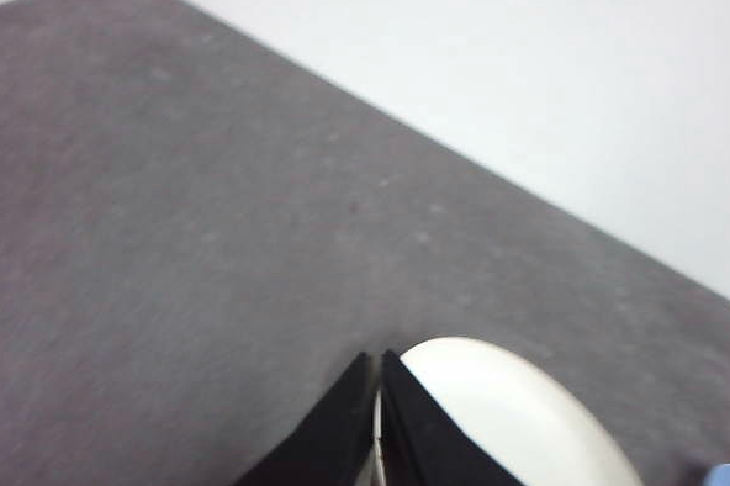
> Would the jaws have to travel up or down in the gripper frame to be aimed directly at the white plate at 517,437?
In the end effector's frame, pointing straight at the white plate at 517,437 requires the gripper to move down.
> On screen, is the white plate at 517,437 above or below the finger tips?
In the shot, the white plate at 517,437 is below the finger tips.
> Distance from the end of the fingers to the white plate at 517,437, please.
The fingertips are 30 cm from the white plate at 517,437.
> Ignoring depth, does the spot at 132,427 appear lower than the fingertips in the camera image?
Yes.
